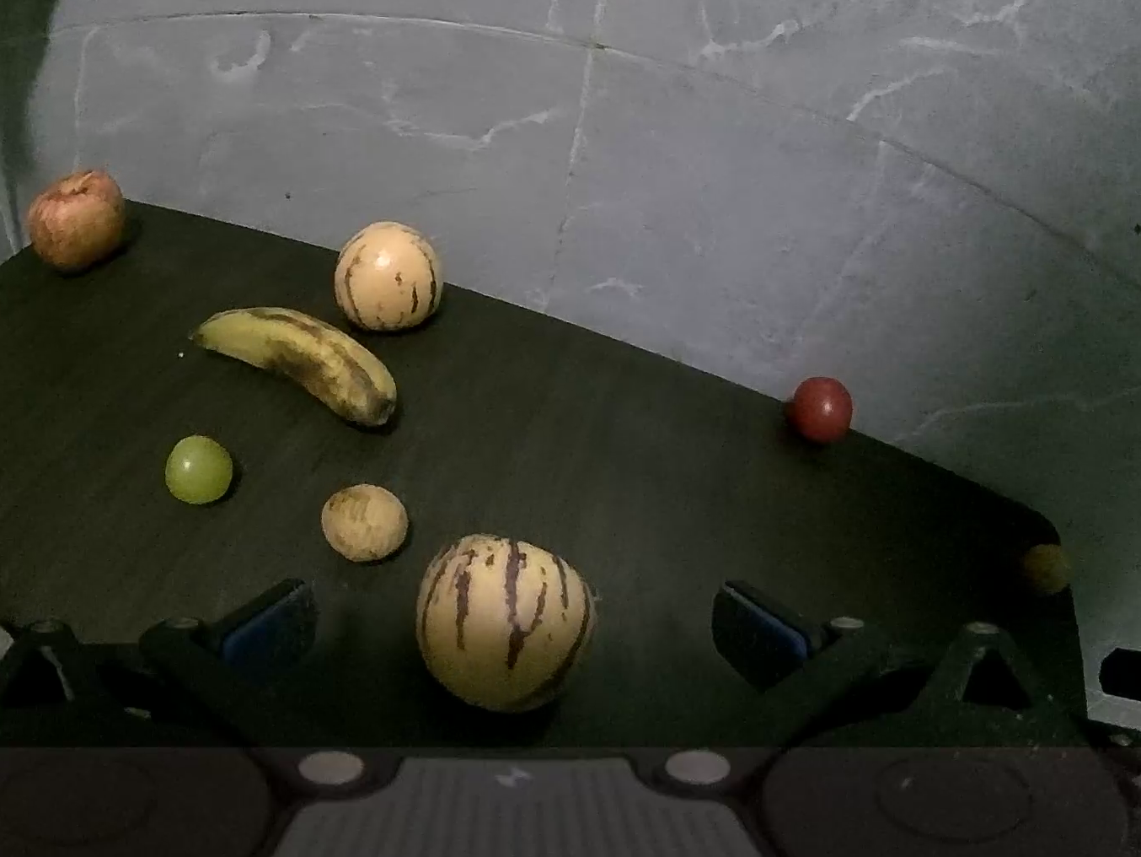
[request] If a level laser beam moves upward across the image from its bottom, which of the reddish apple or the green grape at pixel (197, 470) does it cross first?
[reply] the green grape
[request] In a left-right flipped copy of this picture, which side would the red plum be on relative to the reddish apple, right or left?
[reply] left
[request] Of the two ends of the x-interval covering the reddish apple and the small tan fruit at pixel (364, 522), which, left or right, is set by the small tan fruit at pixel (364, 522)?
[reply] right
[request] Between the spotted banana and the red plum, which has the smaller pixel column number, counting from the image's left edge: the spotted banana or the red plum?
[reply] the spotted banana
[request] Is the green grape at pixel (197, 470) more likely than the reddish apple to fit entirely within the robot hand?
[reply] yes
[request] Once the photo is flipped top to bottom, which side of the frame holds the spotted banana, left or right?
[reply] left
